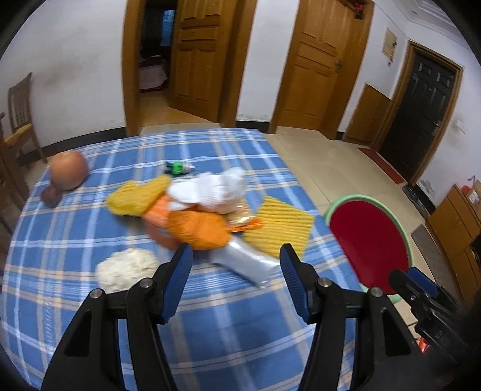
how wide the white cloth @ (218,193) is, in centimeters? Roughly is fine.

My estimate is 4 cm.

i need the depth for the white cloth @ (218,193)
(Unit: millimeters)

The camera is 185 mm from the white cloth @ (218,193).

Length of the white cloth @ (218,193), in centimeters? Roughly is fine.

Around 8 cm long.

